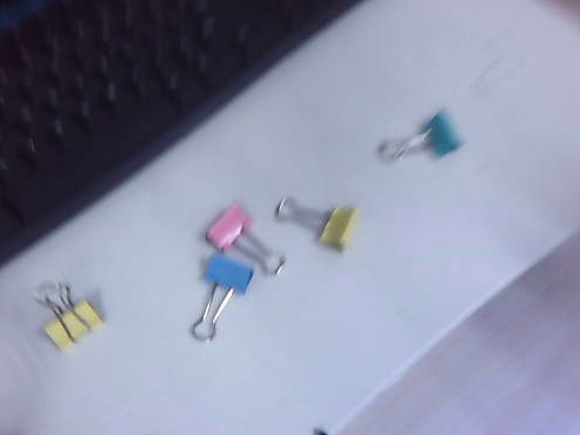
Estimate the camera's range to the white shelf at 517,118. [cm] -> 36.4 centimetres from the camera.
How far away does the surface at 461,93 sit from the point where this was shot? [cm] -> I'd estimate 37.3 centimetres.
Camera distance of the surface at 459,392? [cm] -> The surface at 459,392 sits about 33.9 centimetres away.
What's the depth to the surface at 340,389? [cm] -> 28.5 centimetres, roughly.
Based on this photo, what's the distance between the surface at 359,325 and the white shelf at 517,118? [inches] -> My estimate is 7.2 inches.
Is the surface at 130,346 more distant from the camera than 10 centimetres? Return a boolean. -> True
